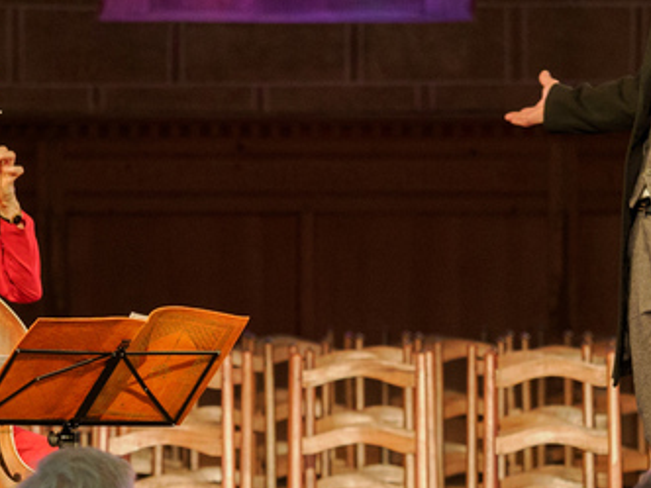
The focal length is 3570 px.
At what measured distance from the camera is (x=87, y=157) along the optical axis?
1947 centimetres

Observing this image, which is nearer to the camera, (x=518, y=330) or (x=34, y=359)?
(x=34, y=359)

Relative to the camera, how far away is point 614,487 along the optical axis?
36.5 ft

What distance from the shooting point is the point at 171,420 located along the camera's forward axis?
7.80 m

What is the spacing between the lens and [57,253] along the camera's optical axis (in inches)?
763

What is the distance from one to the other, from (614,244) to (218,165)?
220 cm

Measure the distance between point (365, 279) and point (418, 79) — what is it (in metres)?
1.17

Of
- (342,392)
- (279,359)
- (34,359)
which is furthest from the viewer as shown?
(342,392)

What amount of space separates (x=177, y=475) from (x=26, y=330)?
476 centimetres

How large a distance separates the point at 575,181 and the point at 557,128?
11.5m

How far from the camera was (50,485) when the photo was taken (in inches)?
202

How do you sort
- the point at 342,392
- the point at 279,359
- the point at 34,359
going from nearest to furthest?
the point at 34,359 → the point at 279,359 → the point at 342,392

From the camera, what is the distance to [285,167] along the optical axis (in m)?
19.6

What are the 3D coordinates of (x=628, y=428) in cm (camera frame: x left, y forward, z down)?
(-160, 1893, 98)

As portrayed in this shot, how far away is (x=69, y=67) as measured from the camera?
19205 millimetres

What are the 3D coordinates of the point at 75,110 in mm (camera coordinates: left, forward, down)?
(1346, 19237, -718)

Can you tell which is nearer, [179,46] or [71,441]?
[71,441]

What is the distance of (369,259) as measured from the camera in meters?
19.7

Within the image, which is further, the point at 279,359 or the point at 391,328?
the point at 391,328

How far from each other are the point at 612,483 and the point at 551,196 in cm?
849

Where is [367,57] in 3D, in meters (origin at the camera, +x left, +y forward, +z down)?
(-0.23, 19.34, -1.01)

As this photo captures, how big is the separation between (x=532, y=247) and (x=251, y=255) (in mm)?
1539

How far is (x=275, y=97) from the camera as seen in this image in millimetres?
19342
